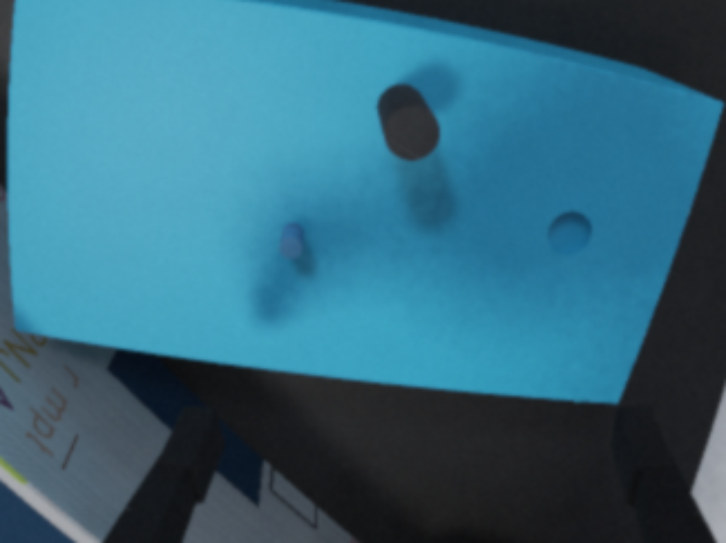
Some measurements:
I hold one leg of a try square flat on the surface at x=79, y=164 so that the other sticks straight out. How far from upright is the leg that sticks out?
around 0°

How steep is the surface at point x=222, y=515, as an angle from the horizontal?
around 90°

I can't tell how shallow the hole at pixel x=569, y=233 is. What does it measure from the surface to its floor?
around 0.5 centimetres

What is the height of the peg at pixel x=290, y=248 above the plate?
around 0.9 centimetres

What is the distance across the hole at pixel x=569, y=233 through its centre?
around 1.1 centimetres

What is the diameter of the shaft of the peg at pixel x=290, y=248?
around 0.5 centimetres

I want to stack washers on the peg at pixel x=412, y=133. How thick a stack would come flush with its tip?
around 2.4 centimetres

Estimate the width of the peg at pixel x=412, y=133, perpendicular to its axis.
around 1.1 centimetres

